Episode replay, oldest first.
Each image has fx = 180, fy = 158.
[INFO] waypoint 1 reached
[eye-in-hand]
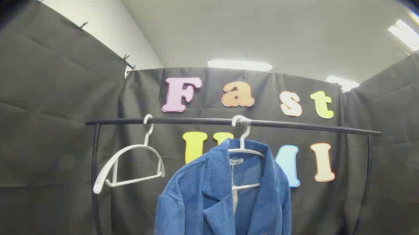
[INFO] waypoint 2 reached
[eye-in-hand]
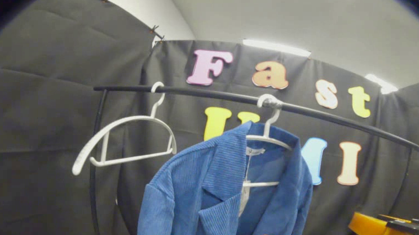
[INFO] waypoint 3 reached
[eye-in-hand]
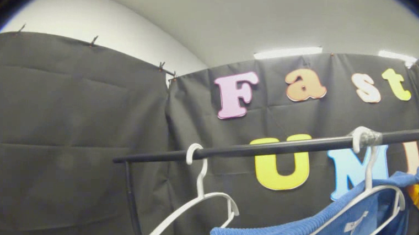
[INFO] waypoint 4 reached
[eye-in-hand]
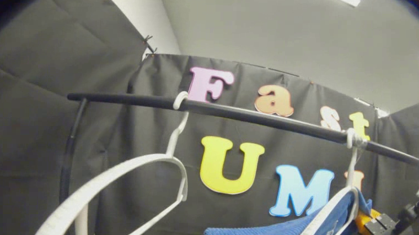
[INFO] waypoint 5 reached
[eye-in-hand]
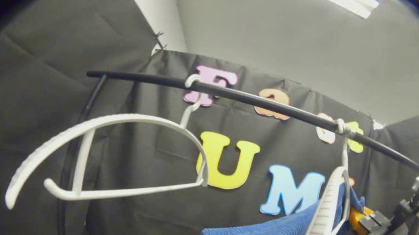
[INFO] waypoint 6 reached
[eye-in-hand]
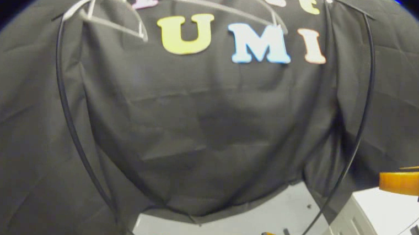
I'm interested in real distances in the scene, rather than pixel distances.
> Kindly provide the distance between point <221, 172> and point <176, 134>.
roughly 401 mm
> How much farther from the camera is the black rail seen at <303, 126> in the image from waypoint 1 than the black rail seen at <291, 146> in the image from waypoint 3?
216 mm
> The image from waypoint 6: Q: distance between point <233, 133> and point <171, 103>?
roughly 409 mm
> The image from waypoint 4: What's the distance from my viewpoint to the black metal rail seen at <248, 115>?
roughly 218 mm
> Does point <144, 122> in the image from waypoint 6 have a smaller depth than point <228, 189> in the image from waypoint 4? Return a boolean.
false
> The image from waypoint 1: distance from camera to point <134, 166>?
roughly 1035 mm
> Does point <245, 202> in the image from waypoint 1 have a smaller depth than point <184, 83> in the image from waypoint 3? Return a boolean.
true
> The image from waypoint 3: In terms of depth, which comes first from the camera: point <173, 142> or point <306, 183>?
point <306, 183>
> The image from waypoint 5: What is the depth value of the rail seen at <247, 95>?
roughly 260 mm
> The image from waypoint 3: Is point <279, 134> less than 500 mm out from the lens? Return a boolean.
false
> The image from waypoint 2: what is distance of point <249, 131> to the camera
roughly 319 mm
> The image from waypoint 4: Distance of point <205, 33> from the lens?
roughly 2296 mm
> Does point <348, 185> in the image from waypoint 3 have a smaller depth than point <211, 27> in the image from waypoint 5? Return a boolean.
true
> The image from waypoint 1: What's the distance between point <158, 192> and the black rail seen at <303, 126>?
roughly 930 mm
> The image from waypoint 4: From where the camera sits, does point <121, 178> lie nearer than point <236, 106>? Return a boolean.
true
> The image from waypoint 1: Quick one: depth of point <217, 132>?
roughly 1217 mm
